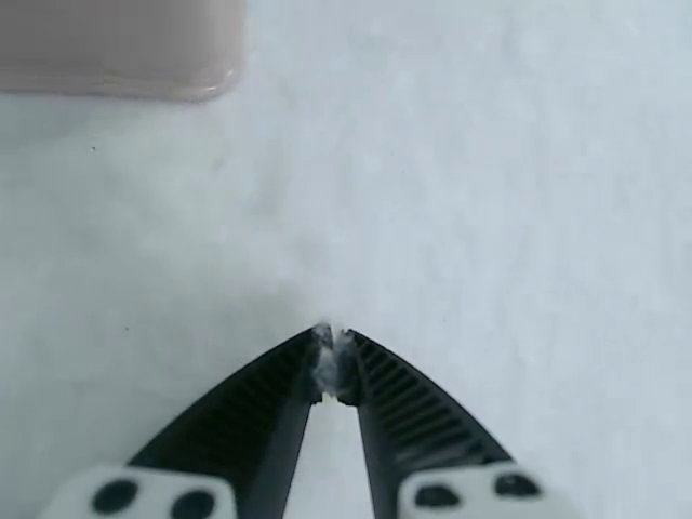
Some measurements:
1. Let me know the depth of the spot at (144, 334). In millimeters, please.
154 millimeters
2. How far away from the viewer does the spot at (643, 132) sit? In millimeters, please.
202 millimeters
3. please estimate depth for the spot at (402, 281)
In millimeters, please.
172 millimeters
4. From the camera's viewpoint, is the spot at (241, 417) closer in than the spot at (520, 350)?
yes
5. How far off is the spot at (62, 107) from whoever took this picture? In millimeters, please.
173 millimeters
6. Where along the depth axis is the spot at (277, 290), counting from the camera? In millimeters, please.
164 millimeters
